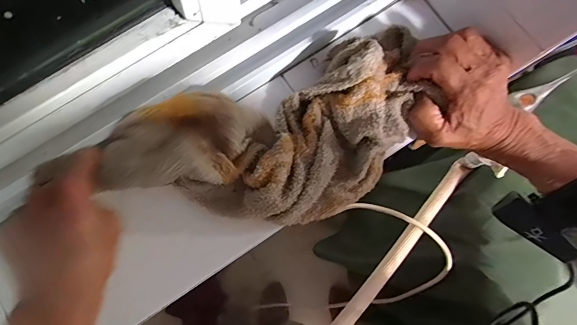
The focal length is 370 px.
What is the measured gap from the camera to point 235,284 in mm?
1103

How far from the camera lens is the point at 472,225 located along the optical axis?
52.9 centimetres

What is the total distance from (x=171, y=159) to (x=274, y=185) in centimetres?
8.8

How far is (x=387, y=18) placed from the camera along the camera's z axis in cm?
38.8

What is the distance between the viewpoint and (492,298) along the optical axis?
19.85 inches

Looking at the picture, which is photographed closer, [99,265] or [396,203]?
[99,265]

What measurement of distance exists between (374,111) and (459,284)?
335mm

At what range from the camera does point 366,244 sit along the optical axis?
0.699 m

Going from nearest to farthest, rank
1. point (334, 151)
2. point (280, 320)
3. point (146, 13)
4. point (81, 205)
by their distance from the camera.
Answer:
point (81, 205)
point (146, 13)
point (334, 151)
point (280, 320)

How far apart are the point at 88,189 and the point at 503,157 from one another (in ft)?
1.172

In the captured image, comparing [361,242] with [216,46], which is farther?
[361,242]

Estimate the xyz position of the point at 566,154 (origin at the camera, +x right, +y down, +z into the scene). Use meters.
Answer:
(0.231, -0.008, 0.351)

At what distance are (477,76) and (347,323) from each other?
281mm

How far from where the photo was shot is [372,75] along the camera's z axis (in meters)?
0.323

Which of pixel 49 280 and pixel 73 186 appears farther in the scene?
pixel 73 186

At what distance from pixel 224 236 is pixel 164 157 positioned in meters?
0.099

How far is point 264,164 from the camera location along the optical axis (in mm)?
307

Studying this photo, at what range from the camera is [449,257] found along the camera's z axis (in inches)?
20.91

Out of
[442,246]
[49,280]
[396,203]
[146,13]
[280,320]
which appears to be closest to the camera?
[49,280]

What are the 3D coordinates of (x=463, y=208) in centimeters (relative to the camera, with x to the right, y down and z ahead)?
(23.2, 6.2, 54.3)

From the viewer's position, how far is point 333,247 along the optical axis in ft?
2.555

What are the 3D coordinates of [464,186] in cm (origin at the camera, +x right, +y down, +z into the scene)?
(23.2, 3.2, 54.0)

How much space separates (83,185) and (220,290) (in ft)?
3.020
